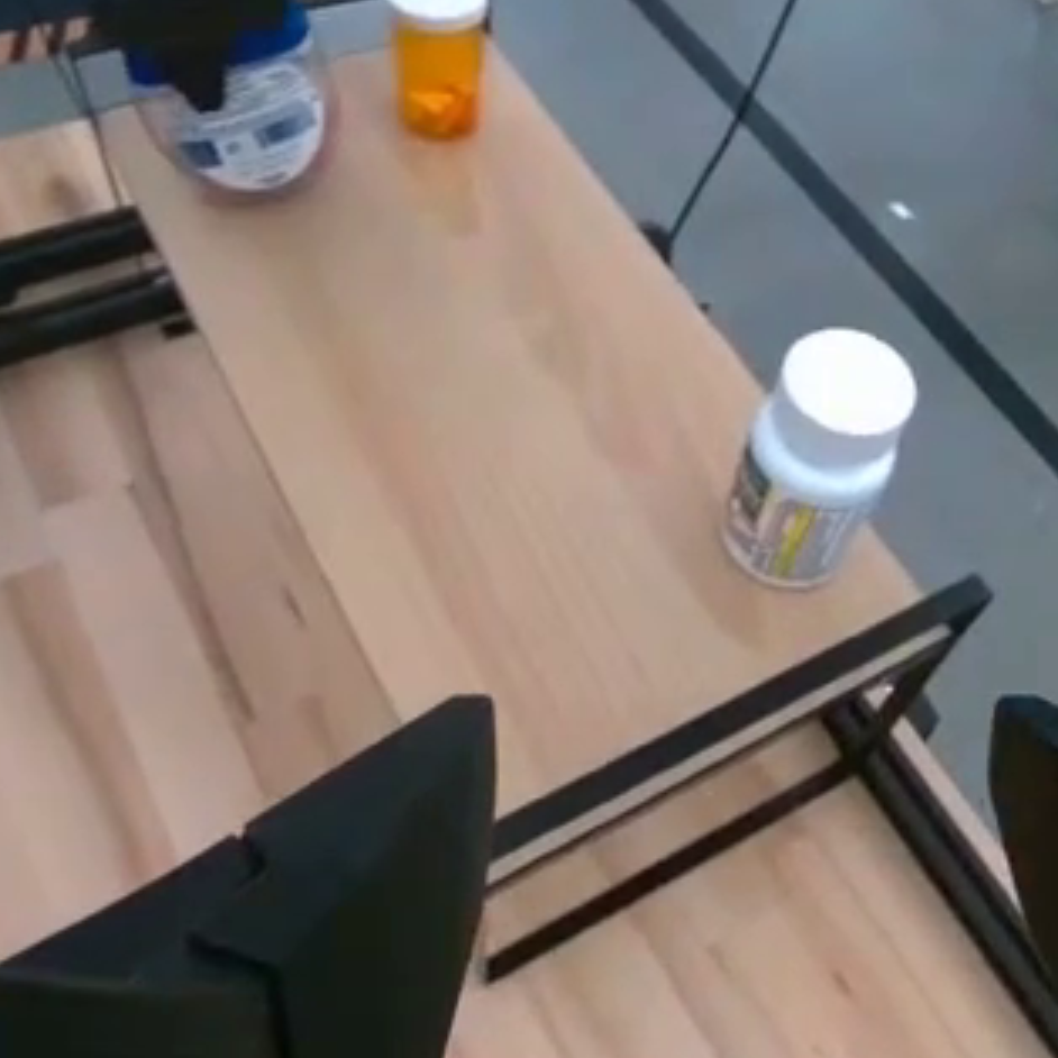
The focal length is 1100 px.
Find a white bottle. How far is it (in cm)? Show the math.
Location: (813, 473)
Edge pixels: (752, 428), (880, 488)
Apparent span = sqrt((880 - 752)**2 + (488 - 428)**2) = 141 px
Actual span ~ 4.7 cm
Depth = focal length * actual span / apparent span = 1100 * 4.7 / 141 = 36.7 cm
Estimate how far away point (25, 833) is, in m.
0.473
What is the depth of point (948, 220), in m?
2.082
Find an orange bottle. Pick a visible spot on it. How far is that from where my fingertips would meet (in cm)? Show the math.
Where the fingertips would meet: at (759, 736), depth ~ 10.9 cm
Orange bottle: at (453, 32), depth ~ 47.9 cm
Forward = object depth - fingertip depth = 47.9 - 10.9 = 37.0 cm
Right of the fingertips ~ -9.8 cm
Down from the fingertips ~ -24.5 cm
Total distance = sqrt(forward**2 + right**2 + down**2) = sqrt(37.0**2 + (-9.8)**2 + (-24.5)**2) = 45.4 cm
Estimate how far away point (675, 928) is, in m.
0.491
